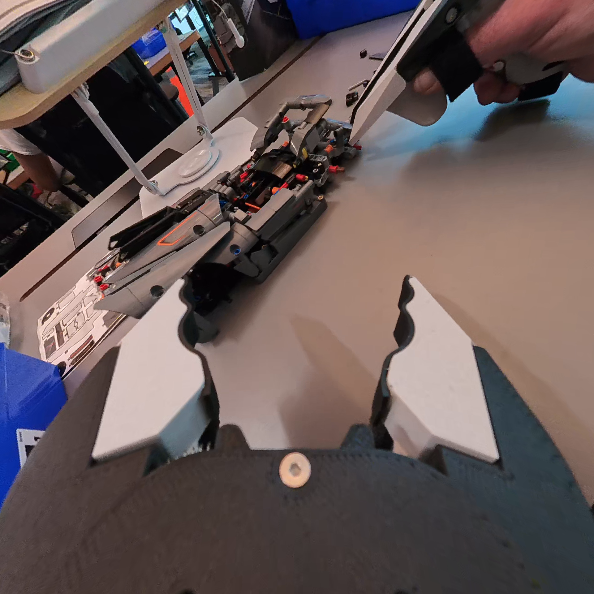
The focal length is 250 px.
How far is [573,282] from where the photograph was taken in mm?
139

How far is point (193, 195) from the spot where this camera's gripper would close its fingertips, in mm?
138

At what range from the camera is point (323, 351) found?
174 mm

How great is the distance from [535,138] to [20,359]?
494 mm

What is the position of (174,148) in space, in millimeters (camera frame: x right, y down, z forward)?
(-248, -299, 503)

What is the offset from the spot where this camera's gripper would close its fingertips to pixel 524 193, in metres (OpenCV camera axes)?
(0.160, -0.057, 0.023)

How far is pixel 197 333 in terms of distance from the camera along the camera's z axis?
0.106 metres

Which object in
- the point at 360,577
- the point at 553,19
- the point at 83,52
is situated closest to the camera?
the point at 360,577

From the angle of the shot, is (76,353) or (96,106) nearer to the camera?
(76,353)

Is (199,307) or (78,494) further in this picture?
(199,307)

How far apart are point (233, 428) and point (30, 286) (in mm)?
573

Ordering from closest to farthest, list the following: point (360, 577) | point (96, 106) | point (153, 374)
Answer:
1. point (360, 577)
2. point (153, 374)
3. point (96, 106)

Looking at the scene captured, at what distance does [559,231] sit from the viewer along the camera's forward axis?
15.4 centimetres

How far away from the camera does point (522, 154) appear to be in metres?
0.191

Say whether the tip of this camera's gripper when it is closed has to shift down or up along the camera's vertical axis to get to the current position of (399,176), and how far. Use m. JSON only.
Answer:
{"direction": "up", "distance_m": 0.095}

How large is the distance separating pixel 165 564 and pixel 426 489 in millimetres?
46

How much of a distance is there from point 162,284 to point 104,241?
33.4 centimetres

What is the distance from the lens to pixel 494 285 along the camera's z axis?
0.154 m

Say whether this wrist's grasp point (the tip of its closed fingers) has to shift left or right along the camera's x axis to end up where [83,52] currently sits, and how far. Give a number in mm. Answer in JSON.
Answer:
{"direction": "left", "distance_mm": 203}

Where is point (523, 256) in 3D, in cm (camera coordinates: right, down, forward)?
(14.1, -2.5, 15.5)

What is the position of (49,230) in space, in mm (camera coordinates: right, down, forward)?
(-1765, -478, 1779)

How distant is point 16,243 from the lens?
148.5 cm

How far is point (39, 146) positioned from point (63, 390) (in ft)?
3.279

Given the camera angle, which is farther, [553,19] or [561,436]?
[553,19]

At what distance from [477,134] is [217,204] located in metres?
0.233

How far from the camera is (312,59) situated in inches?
17.93

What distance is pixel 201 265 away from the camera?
0.665ft
